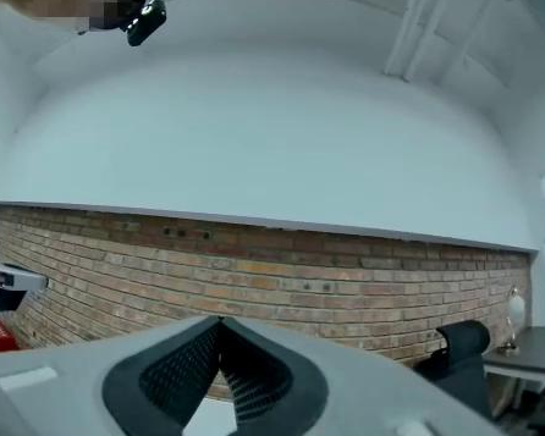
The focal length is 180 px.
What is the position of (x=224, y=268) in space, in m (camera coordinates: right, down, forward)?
(-0.193, 0.207, 0.721)

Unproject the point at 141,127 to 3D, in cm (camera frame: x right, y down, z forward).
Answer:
(-67.8, -51.1, 78.1)

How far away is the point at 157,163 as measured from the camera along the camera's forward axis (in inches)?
28.03

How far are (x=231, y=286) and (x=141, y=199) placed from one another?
1.739 ft

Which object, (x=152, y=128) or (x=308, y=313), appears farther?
(x=152, y=128)

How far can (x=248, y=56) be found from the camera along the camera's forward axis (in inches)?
43.74

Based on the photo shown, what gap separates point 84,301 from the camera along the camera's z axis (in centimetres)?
54.8

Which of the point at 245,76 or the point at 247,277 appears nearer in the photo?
the point at 247,277

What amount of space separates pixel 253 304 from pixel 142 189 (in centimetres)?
67.6

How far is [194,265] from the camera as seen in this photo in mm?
707

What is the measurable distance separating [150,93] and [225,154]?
2.524 feet

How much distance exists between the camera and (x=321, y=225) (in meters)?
0.717

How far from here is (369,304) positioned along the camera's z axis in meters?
0.740

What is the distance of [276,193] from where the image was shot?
2.362 ft

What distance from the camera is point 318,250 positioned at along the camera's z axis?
0.797 metres

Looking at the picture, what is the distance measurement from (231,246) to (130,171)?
595 millimetres

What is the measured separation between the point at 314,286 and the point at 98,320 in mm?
999

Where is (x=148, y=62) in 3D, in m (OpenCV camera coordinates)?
(-0.906, -1.302, 1.028)

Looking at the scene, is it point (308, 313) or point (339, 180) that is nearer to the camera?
point (308, 313)

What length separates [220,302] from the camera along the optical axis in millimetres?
669

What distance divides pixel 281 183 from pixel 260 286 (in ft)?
1.364
